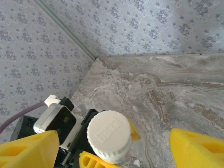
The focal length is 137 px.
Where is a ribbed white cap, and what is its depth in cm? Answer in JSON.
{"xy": [109, 134], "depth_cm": 12.7}
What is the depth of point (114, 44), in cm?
71.1
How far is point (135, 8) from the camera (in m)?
0.475
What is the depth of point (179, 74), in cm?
48.4
